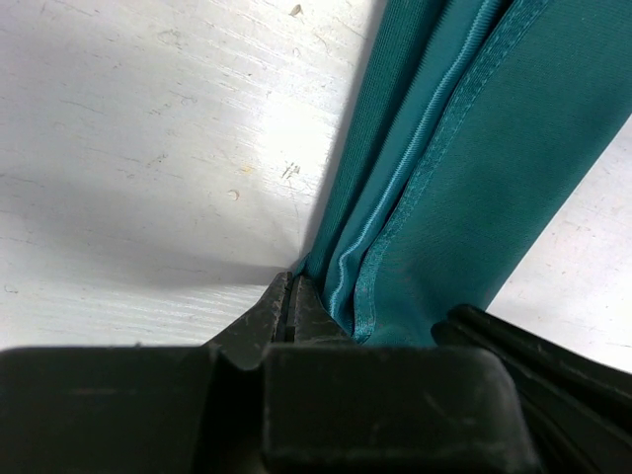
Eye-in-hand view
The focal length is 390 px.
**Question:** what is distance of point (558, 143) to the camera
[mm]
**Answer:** Approximately 141 mm.

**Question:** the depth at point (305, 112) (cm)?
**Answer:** Around 11.5 cm.

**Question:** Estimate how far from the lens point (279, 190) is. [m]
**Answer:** Its depth is about 0.129 m.

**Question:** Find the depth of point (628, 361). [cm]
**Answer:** 29.6 cm or so.

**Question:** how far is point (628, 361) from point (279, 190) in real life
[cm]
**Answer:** Roughly 32.6 cm in a straight line.

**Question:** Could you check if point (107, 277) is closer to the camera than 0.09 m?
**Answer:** No.

